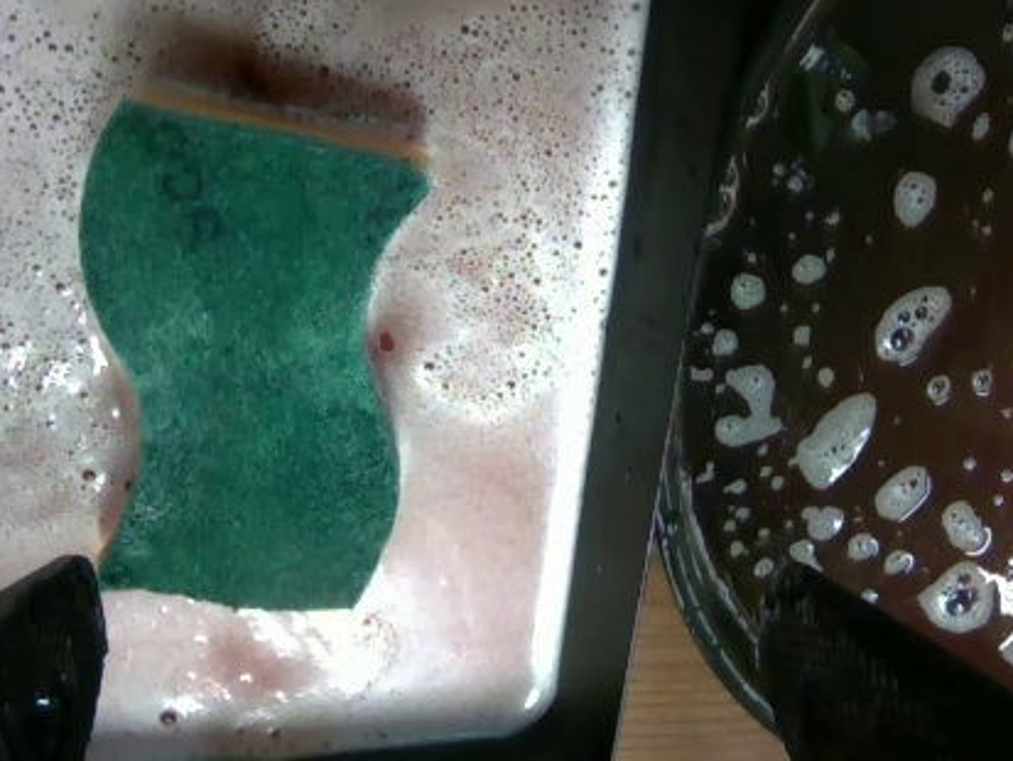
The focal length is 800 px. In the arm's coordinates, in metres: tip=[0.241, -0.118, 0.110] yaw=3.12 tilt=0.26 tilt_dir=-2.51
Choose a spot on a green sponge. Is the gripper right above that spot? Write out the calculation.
Green sponge: pixel (244, 209)
Going straight down, the gripper lands at: (344, 347)
Error right in the picture ≈ -0.021 m
Error up in the picture ≈ 0.033 m
Picture right, in the arm's axes = (cos(yaw), sin(yaw)) = (cos(3.12), sin(3.12)) = (-1.000, 0.022)
Picture up, in the arm's axes = (-sin(yaw), cos(yaw)) = (-0.022, -1.000)
Move = error right · picture right + error up · picture up = -0.021 · (-1.000, 0.022) + 0.033 · (-0.022, -1.000) = (0.020, -0.033) m
New position = tip + move = (0.241, -0.118) + (0.020, -0.033) = (0.261, -0.151) m
Distance to move = √(0.020² + (-0.033)²) = 0.039 m
Lined up (within 0.02 m)? 0.039 ≥ 0.02, so no
